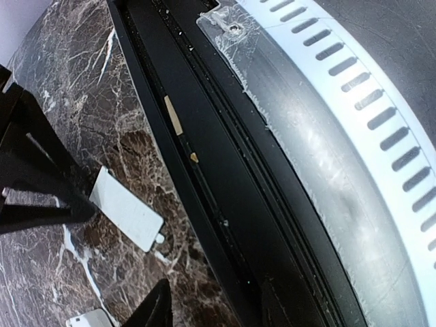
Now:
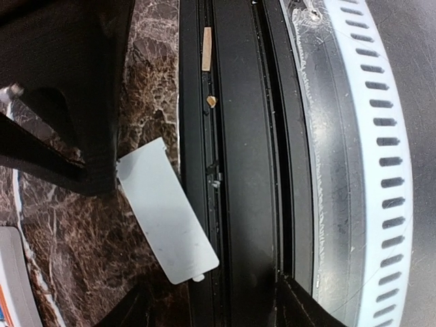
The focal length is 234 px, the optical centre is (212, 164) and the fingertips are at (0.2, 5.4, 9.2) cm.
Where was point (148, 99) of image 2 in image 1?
[147, 181]
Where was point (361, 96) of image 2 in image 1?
[317, 73]
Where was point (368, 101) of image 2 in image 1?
[327, 73]
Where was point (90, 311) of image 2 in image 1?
out of view
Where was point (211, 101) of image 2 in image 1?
[194, 157]
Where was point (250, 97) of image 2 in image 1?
[217, 139]
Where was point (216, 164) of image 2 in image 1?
[216, 207]
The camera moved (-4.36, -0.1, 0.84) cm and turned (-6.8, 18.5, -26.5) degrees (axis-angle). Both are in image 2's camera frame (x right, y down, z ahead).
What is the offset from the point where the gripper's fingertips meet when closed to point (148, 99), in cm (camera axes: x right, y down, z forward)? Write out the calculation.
Same point in image 1: (147, 181)
Lens distortion: small
Without the rotation = (147, 181) rotated by (6.8, -18.5, 26.5) degrees = (62, 99)
Disparity in x = 62 - 148 = -86 px
Pixels from centre = 62 - 212 = -150 px
Depth = (focal length * move right - pixels from centre * move ahead) / disparity = (234 * (-4.36) - (-150) * 0.84) / (-86) = (-1020.24 - (-126)) / (-86) = -894.24 / (-86) = 10.4 cm
Right of the camera: about -3.0 cm
Down from the camera: about -3.0 cm
Offset = (right, down, depth) - fingertips = (-3.0, -3.0, 10.4) - (0.2, 5.4, 9.2) = (-3.2, -8.4, 1.2) cm
Between the fingers? no
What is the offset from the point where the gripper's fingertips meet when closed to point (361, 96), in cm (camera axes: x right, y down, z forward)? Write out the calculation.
Same point in image 1: (317, 73)
Lens distortion: too large to triangulate
Estimated depth: about 10.3 cm
Right of the camera: about 7.9 cm
Down from the camera: about -3.6 cm
Offset = (right, down, depth) - fingertips = (7.9, -3.6, 10.3) - (0.2, 5.4, 9.2) = (7.7, -9.0, 1.1) cm
Between the fingers? no
